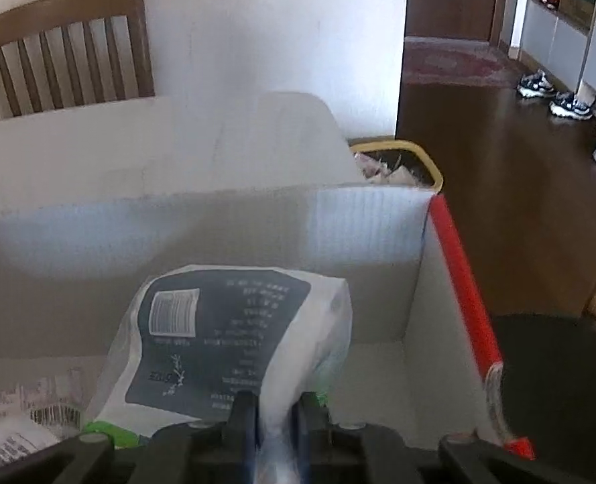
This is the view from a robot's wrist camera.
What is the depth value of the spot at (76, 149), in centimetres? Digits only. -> 45.9
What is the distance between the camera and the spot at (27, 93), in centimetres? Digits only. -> 103.8
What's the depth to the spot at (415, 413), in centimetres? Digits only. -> 24.8
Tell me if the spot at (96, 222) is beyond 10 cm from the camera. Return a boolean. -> true
